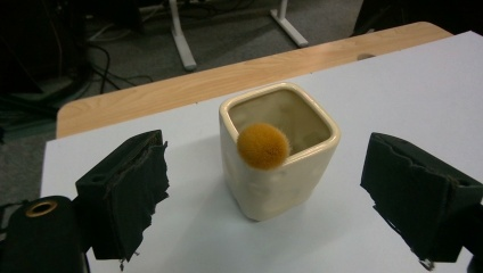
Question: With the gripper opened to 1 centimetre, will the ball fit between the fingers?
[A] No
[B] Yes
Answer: [A] No

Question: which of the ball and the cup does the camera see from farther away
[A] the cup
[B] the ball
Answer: [A] the cup

